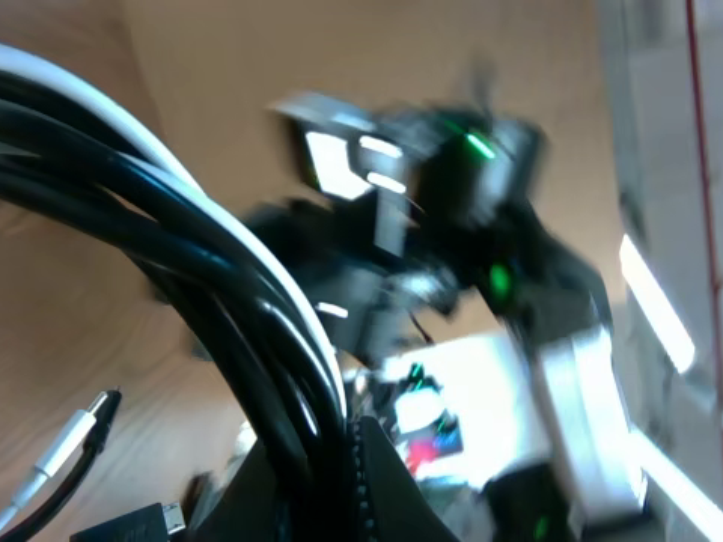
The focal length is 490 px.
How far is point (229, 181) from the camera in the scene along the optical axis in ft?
2.998

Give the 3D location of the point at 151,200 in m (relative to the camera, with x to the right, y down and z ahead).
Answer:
(-0.028, -0.009, 0.063)

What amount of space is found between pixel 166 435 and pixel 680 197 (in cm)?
346.0

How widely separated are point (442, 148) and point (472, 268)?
0.081 meters

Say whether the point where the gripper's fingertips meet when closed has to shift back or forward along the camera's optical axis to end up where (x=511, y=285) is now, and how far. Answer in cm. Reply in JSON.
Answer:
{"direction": "forward", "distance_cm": 21.2}

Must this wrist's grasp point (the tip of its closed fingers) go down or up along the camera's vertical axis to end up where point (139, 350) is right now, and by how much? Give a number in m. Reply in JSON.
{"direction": "down", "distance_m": 0.068}

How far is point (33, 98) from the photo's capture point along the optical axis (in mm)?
61

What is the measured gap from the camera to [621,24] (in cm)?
295.8

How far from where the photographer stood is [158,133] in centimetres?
85.8

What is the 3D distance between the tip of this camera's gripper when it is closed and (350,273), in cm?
12.9

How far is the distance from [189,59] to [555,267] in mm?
779

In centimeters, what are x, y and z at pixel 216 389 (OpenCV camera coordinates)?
(-25.3, 20.6, 83.5)

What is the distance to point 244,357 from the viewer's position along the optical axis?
68mm

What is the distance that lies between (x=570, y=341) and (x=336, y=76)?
696mm

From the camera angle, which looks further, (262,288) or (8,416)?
(8,416)

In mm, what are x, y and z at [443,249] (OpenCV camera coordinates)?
(50, -13, 304)

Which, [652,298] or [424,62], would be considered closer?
[424,62]

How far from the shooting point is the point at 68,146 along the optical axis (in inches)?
2.38

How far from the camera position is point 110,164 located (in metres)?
0.062

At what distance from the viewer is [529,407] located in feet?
1.188

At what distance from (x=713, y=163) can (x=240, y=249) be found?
12.174ft

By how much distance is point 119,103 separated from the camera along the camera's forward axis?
2.397 ft

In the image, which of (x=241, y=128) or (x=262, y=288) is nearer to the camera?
(x=262, y=288)

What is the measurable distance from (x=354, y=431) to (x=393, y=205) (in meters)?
0.173

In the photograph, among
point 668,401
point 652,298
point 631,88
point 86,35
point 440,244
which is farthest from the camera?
point 668,401

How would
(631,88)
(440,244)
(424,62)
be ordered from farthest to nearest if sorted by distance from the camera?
(631,88) > (424,62) > (440,244)

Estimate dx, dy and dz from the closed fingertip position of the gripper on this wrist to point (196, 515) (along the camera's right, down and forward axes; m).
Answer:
(-0.205, 0.282, 0.518)
